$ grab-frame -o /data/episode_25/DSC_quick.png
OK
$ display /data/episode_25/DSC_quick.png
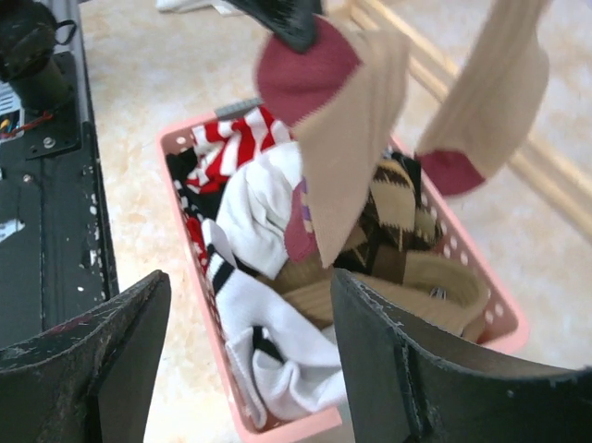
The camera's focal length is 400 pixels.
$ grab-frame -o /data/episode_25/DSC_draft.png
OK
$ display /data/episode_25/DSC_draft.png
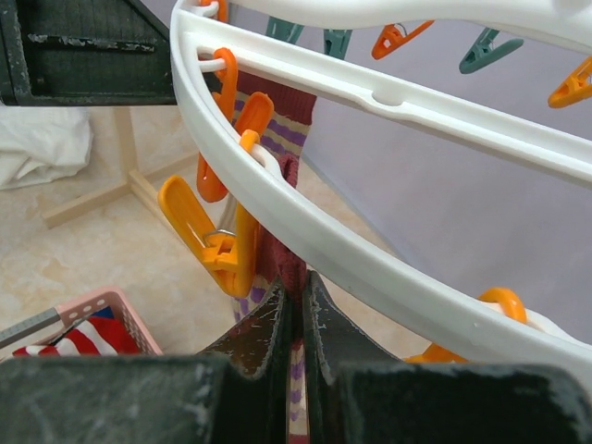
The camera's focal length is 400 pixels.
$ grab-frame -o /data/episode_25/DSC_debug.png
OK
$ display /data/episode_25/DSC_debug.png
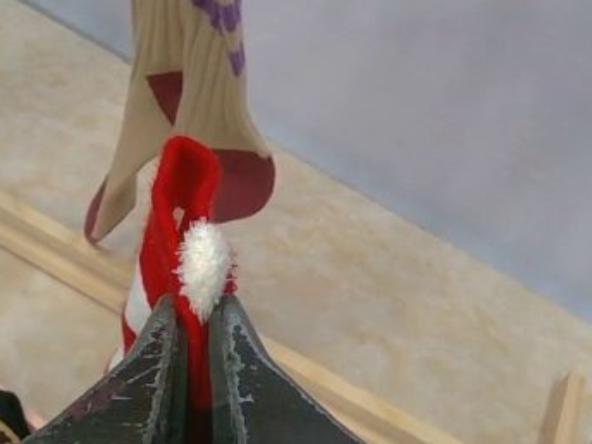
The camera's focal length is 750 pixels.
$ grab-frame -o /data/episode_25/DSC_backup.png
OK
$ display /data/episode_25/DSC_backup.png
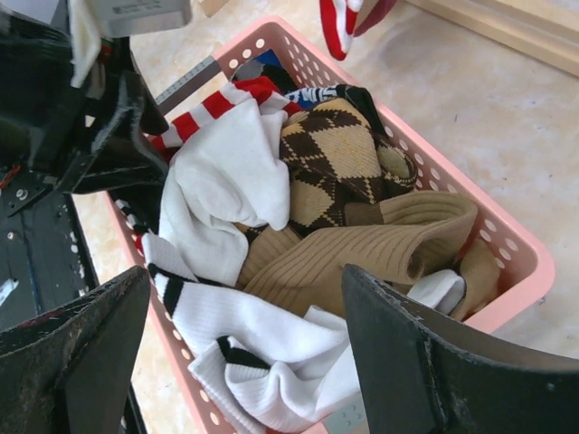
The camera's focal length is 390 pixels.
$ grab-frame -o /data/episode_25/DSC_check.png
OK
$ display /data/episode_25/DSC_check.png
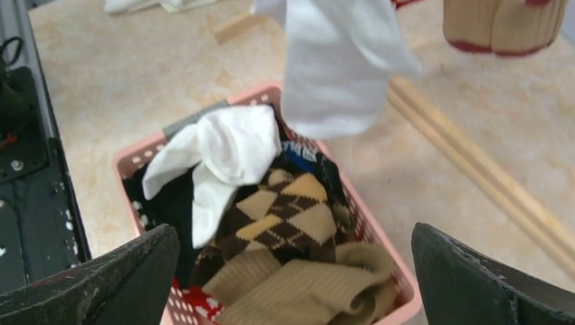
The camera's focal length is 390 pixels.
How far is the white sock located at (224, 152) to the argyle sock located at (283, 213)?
Approximately 0.089 m.
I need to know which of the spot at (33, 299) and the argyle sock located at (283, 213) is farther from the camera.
The argyle sock located at (283, 213).
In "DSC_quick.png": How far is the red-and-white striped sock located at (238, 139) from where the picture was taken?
Approximately 0.367 m.
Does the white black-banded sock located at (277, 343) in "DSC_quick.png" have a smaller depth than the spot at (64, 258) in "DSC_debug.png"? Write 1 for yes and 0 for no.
1
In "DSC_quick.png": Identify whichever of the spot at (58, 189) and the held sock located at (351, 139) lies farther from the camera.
The spot at (58, 189).
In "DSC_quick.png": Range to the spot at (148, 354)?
Approximately 0.115 m.
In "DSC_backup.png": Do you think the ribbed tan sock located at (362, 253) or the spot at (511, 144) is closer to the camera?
The ribbed tan sock located at (362, 253).
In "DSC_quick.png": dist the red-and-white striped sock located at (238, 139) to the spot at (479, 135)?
Approximately 0.207 m.
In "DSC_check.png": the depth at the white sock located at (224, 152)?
Approximately 0.392 m.
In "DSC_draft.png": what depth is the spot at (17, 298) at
Approximately 0.515 m.
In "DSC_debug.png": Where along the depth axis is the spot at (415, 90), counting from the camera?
Approximately 0.665 m.
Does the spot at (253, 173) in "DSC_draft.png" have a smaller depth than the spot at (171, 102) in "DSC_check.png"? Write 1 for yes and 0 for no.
1
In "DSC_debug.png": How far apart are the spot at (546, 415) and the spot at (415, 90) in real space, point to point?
Approximately 0.287 m.
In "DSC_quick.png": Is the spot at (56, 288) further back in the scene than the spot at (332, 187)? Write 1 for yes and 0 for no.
1
